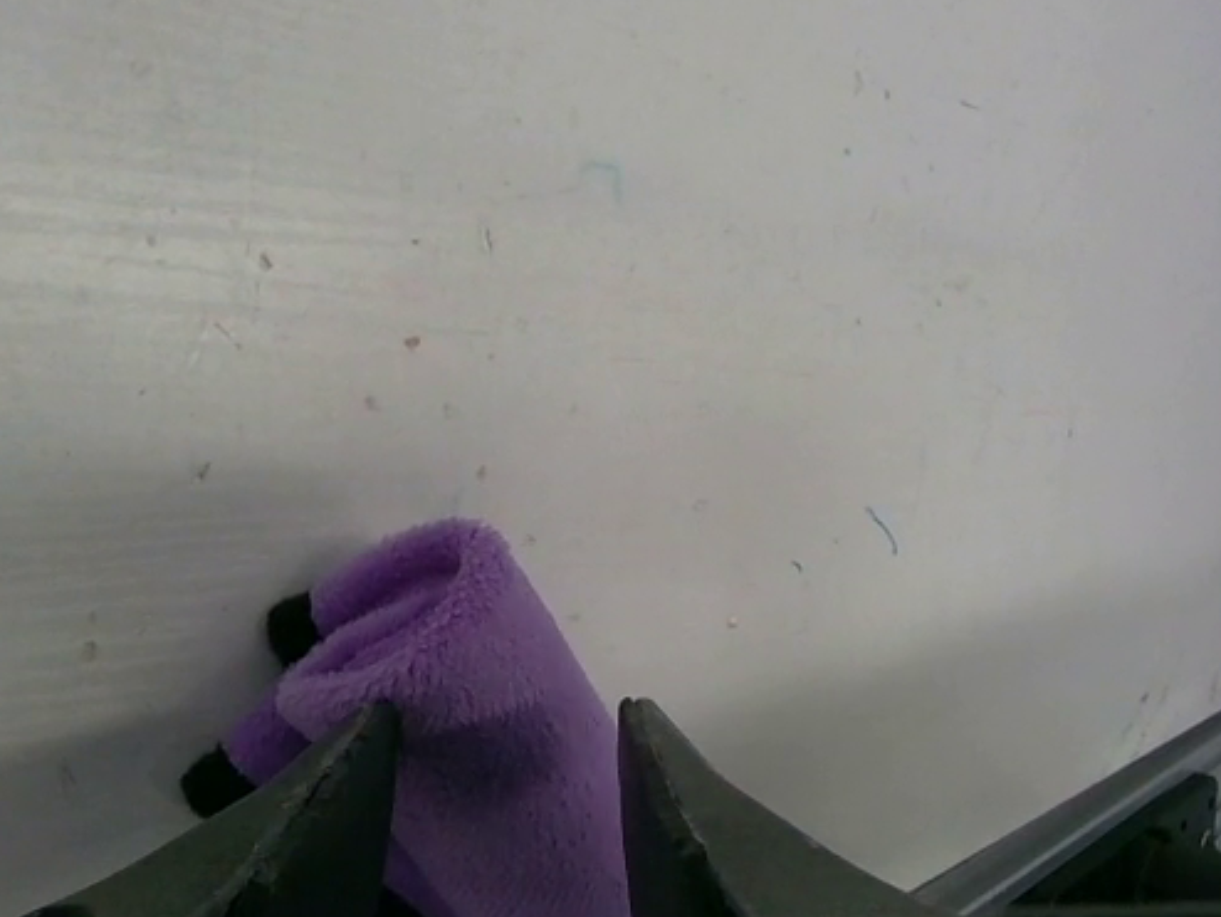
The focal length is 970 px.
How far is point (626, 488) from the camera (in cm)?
23.7
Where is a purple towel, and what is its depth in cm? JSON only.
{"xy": [433, 624], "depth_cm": 15.4}
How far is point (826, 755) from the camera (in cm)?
30.3
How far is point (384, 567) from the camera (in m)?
0.17
